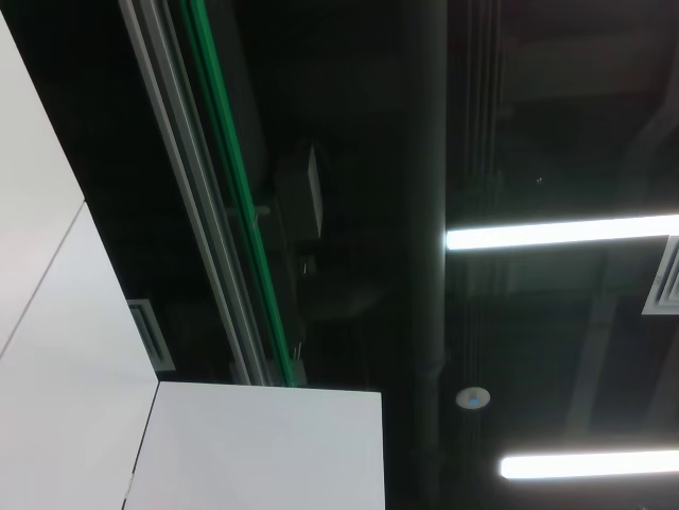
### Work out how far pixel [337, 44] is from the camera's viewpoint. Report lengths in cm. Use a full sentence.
Pixel [337, 44] lies at roughly 215.9 centimeters from the camera.

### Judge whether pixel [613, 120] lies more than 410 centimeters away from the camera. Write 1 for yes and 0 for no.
0

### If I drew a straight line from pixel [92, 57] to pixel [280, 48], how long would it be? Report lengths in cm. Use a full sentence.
Taking depth into account, pixel [92, 57] and pixel [280, 48] are 59.5 centimeters apart.

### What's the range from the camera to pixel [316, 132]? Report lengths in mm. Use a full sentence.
The camera is separated from pixel [316, 132] by 2409 millimeters.

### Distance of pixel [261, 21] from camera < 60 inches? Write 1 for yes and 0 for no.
0

